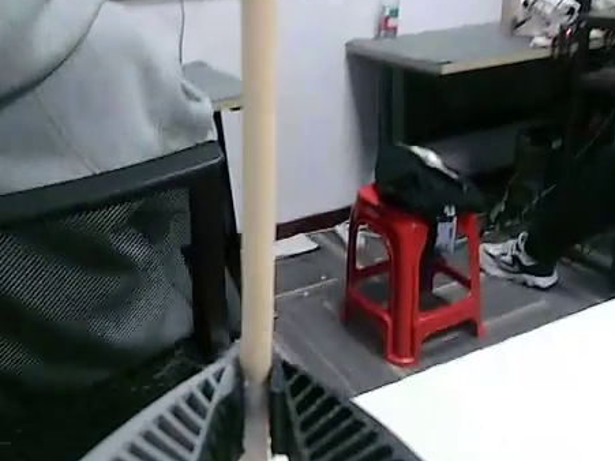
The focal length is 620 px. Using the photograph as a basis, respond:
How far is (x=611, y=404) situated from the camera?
421mm

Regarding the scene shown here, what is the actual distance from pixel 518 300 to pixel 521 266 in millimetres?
114

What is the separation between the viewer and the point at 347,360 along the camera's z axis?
1.50m

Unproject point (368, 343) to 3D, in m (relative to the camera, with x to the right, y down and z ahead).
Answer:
(0.153, 0.281, 1.553)

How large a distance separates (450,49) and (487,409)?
145.4 cm

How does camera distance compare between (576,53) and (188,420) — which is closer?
(188,420)

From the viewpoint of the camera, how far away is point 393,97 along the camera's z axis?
1951 mm

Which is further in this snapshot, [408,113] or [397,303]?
[408,113]

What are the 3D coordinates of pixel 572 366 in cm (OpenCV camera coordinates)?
(18.7, 9.6, 45.2)

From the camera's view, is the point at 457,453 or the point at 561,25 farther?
the point at 561,25

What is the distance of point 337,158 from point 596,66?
0.81 meters

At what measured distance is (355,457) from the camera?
96mm

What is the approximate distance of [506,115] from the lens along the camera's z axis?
2161 millimetres

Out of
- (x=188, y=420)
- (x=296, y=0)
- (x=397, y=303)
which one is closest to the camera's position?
(x=188, y=420)

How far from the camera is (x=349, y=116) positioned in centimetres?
203.9

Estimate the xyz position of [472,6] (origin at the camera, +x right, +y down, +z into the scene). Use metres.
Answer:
(0.533, -0.727, 2.081)

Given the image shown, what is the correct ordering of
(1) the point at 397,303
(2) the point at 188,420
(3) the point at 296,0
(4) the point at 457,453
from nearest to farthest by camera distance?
(2) the point at 188,420, (4) the point at 457,453, (1) the point at 397,303, (3) the point at 296,0

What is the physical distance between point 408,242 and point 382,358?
33.1 cm

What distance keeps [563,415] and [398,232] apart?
938mm

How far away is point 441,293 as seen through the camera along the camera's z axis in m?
1.63

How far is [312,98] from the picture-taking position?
1954 mm

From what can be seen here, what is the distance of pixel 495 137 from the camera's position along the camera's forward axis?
217.8 centimetres

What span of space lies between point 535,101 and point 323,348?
121.9 centimetres
